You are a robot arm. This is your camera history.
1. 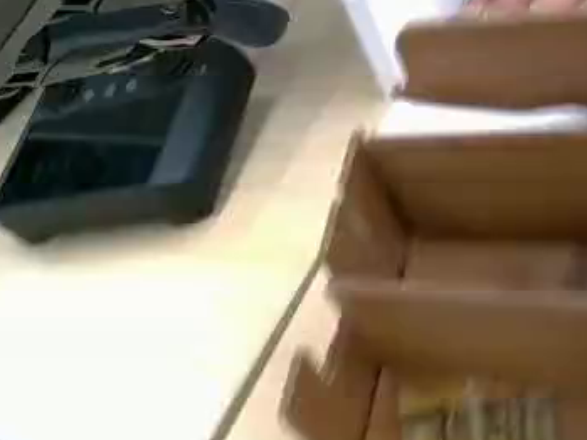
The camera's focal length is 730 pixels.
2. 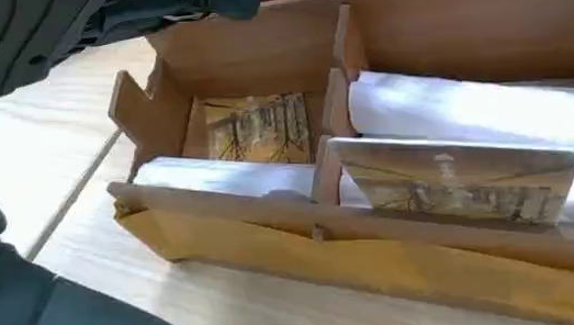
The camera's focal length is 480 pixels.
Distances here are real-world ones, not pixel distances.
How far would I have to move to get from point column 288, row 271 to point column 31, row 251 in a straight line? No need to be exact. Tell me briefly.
Approximately 17 centimeters.
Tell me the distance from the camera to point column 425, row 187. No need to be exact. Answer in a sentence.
I'd say 13 centimeters.
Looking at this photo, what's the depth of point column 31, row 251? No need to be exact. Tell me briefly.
Roughly 29 centimeters.
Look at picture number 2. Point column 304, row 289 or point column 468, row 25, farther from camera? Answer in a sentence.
Point column 304, row 289 is more distant.
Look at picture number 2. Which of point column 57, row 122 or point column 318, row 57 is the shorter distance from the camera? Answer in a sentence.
It looks like point column 318, row 57 is nearer.
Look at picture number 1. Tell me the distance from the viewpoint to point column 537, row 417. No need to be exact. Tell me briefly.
22 centimeters from the camera.
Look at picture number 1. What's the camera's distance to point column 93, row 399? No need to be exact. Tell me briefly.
39 centimeters from the camera.
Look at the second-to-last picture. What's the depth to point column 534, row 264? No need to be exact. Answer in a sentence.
Point column 534, row 264 sits about 24 centimeters away.
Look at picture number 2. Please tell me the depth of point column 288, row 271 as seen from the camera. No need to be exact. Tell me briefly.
21 centimeters, roughly.
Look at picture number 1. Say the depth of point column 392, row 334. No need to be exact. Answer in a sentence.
It's roughly 24 centimeters from the lens.
